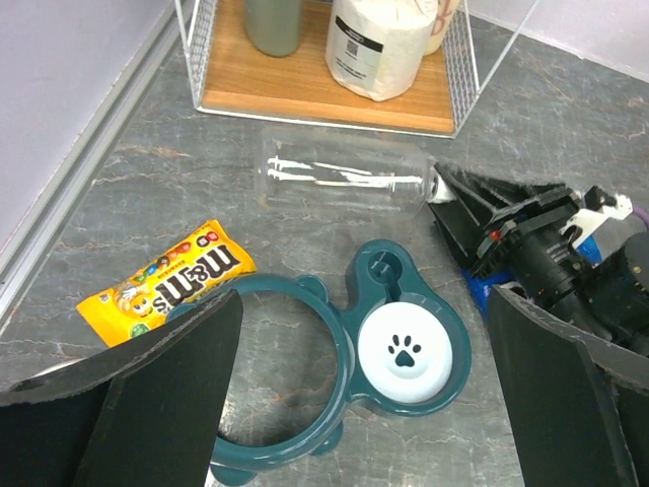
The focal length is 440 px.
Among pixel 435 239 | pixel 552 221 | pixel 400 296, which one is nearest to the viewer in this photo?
pixel 552 221

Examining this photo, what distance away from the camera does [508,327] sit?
12.1 centimetres

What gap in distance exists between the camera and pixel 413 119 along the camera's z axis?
0.52 meters

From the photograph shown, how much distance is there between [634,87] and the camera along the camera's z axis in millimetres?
613

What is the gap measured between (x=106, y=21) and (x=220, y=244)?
283mm

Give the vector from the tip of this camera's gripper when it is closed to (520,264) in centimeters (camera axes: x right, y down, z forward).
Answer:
(15.4, -0.1, 21.1)

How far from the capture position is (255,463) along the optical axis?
0.32m

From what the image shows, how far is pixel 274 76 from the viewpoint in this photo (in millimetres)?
513

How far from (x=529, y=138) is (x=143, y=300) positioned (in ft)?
1.59

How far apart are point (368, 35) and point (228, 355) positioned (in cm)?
39.4

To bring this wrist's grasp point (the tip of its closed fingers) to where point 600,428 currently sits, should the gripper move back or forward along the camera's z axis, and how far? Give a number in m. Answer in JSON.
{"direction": "back", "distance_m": 0.076}

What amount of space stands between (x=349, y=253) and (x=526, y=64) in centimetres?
40.5

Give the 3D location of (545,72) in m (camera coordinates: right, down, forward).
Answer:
(0.317, -0.247, 0.598)

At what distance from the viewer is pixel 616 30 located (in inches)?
23.06

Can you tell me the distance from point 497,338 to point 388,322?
27.2cm

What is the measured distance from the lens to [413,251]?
1.503 feet

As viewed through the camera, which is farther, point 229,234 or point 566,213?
point 229,234

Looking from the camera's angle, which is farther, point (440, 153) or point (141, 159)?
point (440, 153)

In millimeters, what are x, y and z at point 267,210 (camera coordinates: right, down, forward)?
(-57, -34, 457)

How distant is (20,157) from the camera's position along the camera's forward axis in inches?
17.08

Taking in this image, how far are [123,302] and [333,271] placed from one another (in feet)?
0.61

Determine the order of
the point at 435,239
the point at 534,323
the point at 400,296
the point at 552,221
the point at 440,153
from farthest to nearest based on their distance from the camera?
the point at 440,153
the point at 435,239
the point at 400,296
the point at 552,221
the point at 534,323

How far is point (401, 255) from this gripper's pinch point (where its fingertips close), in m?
0.27

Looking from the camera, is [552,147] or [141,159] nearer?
[141,159]

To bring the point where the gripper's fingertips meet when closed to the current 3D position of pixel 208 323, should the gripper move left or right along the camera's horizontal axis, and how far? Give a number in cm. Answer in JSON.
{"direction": "left", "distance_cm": 4.4}

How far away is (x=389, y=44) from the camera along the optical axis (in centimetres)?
43.8

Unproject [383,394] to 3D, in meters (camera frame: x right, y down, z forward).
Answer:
(0.051, 0.128, 0.368)
